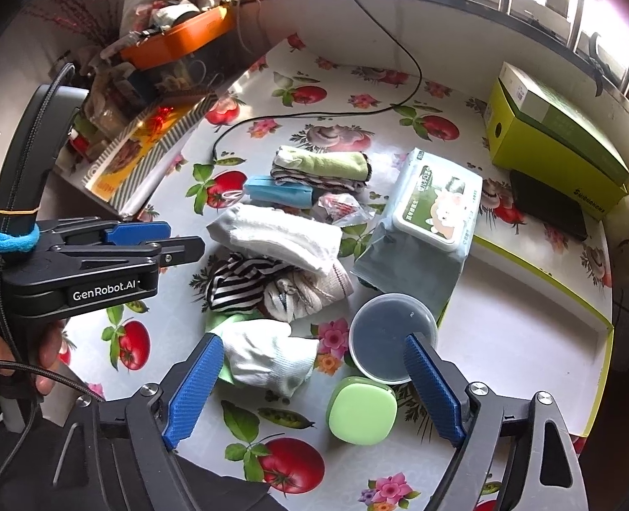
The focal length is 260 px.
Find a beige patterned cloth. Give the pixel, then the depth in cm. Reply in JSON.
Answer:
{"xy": [308, 295], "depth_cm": 22.4}

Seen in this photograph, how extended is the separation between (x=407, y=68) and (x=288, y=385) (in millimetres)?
584

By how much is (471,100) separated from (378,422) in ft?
1.85

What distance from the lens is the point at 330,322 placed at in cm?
25.3

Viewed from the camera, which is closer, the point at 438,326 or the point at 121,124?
the point at 438,326

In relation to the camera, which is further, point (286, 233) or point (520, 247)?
point (520, 247)

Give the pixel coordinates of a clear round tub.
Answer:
(388, 337)

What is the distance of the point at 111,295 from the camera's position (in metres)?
0.09

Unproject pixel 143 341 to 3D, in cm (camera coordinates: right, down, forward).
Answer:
(-22.3, 11.0, 26.8)

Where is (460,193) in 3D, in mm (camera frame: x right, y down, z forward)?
(145, -62, 221)

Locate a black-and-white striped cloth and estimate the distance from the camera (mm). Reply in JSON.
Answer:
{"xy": [237, 283], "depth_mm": 247}

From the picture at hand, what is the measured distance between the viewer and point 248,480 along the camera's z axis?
0.19 metres

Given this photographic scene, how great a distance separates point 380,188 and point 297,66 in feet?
1.21

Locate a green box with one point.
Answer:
[552,143]

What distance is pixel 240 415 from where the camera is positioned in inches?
8.70

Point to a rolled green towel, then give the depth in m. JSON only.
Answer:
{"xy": [321, 165], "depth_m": 0.271}

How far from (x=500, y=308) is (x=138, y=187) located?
60.1 cm

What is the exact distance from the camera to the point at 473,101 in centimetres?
38.0

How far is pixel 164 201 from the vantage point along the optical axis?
361 mm

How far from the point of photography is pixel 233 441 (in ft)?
0.68

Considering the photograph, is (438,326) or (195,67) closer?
(438,326)

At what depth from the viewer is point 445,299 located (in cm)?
20.9

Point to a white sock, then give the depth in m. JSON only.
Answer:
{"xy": [270, 358], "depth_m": 0.201}
